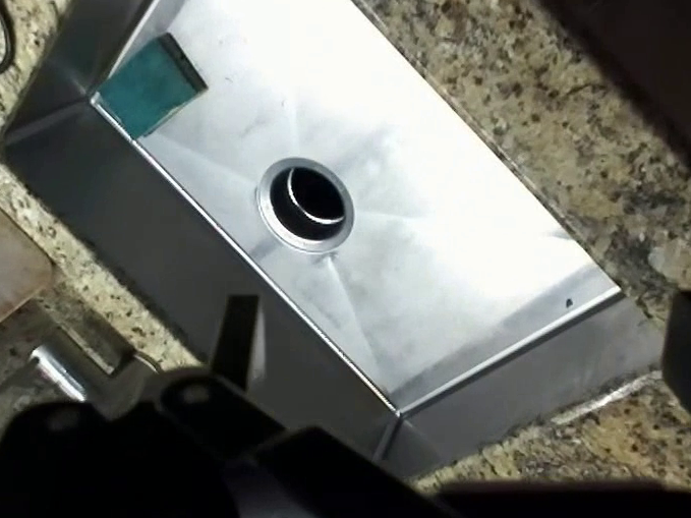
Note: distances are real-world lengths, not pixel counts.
* **distance between pixel <690, 64> and pixel <570, 114>:** 0.222 m
* **distance between the sink located at <424, 149> and pixel <680, 170>:** 0.227 m
* **distance between pixel <151, 150> and pixel <576, 373>:** 0.476 m
* **distance between pixel <430, 13> and pixel <530, 51>:** 0.069 m
* **camera-to-sink located at <424, 149> distance:** 0.650 m
* **camera depth of pixel <680, 170>:** 0.479 m
* **estimated depth of pixel <570, 114>:** 0.487 m
* **distance from camera to pixel <530, 51>:** 0.474 m
